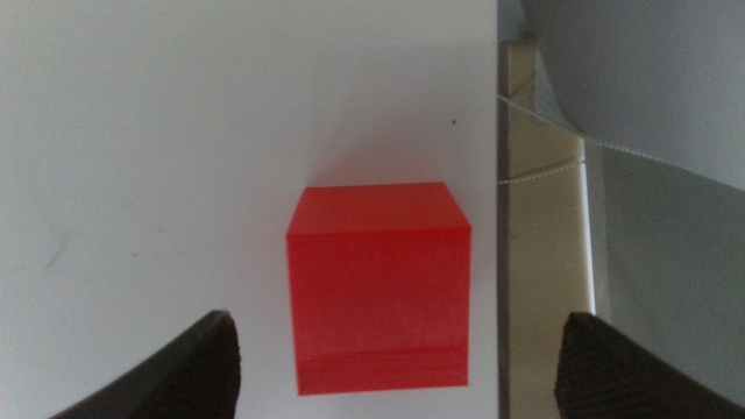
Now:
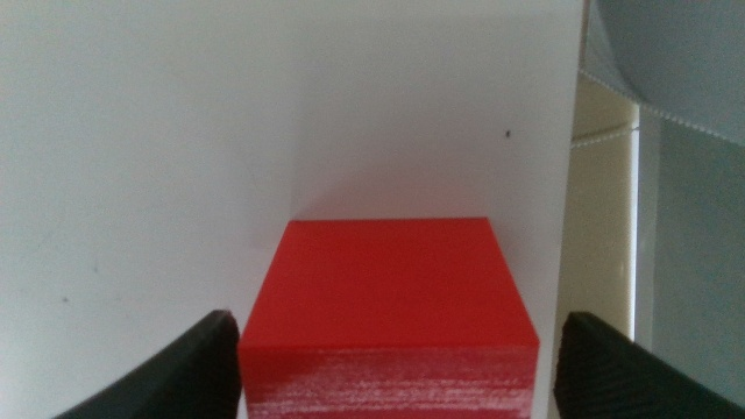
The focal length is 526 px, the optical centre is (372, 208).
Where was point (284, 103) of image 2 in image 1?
[301, 104]
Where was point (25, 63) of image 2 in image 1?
[118, 80]
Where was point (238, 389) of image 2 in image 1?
on the gripper
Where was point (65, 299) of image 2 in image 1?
[134, 257]
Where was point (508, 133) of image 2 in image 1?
[454, 122]
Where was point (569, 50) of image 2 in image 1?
[490, 65]
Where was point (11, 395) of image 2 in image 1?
[81, 341]
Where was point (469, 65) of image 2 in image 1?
[426, 76]
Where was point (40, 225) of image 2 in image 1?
[119, 199]
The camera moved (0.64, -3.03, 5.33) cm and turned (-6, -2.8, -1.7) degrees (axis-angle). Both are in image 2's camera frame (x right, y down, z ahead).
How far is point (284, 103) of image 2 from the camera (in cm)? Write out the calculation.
Same point in image 1: (301, 104)
Lens distortion: small
With the camera's turn undone = (301, 104) rotated by (6, 2.8, 1.7) degrees = (329, 44)
Disparity in y = 44 - 103 = -59 px
Pixels from centre = 44 - 208 = -164 px
Depth = (focal length * move down - pixels from centre * move ahead) / disparity = (526 * (-3.03) - (-164) * 5.33) / (-59) = (-1593.78 - (-874.12)) / (-59) = -719.66 / (-59) = 12.2 cm
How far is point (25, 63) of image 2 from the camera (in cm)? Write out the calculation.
Same point in image 1: (118, 80)
Lens distortion: small
With the camera's turn undone = (118, 80) rotated by (6, 2.8, 1.7) degrees = (146, 16)
Disparity in x = 146 - 25 = 121 px
Pixels from centre = 146 - 372 = -226 px
Depth = (focal length * move right - pixels from centre * move ahead) / disparity = (526 * 0.64 - (-226) * 5.33) / 121 = (336.64 - (-1204.58)) / 121 = 1541.22 / 121 = 12.7 cm
